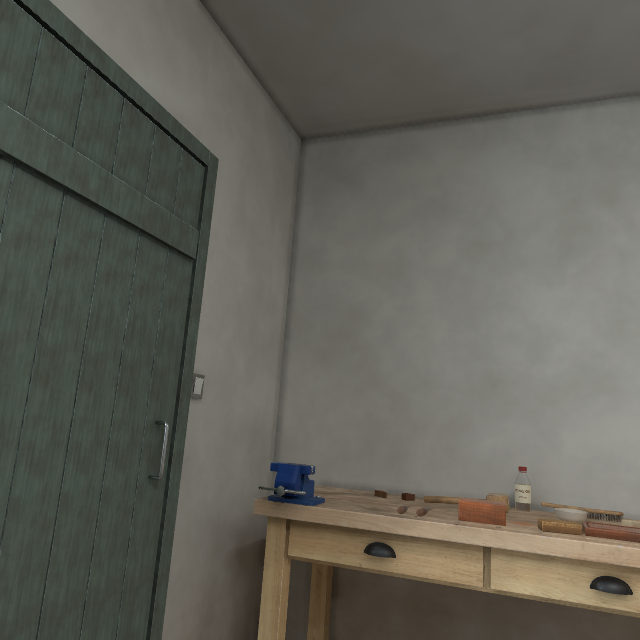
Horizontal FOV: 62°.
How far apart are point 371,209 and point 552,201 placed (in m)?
0.801

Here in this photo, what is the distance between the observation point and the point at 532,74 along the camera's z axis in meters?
2.171

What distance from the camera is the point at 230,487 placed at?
2.105 m

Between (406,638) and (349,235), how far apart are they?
1749mm

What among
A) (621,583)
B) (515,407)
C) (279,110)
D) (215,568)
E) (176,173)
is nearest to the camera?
(621,583)

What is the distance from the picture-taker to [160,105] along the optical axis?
5.329 feet

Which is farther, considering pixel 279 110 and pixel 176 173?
pixel 279 110

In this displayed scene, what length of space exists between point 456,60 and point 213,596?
7.457 ft

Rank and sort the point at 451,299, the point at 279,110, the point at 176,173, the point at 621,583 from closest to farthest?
the point at 621,583 < the point at 176,173 < the point at 451,299 < the point at 279,110

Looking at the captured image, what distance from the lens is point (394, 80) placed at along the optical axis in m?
2.270

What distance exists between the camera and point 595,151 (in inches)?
89.10

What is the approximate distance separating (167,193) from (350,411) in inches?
49.04

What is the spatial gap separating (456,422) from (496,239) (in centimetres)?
81.2

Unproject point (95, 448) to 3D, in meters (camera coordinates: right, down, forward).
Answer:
(-0.584, 0.334, 1.385)

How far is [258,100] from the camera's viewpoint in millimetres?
2342

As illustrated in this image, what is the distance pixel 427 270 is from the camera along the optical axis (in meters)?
2.408

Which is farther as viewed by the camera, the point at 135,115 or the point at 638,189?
the point at 638,189

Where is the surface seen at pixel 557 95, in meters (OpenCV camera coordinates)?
(1.021, -0.965, 2.290)

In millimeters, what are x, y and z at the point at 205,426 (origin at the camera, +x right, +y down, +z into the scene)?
(-417, 388, 1940)

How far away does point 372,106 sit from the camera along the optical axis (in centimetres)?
246.2

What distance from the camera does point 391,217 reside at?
252.4 cm

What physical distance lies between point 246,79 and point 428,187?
94.0cm

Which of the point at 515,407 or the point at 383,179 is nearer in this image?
the point at 515,407
